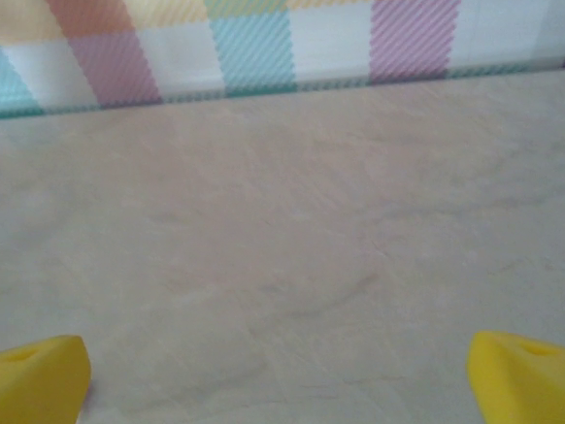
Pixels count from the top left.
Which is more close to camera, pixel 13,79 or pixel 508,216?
pixel 508,216
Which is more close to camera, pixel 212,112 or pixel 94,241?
pixel 94,241
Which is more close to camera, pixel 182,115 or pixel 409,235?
pixel 409,235
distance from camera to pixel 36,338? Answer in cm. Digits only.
26.5
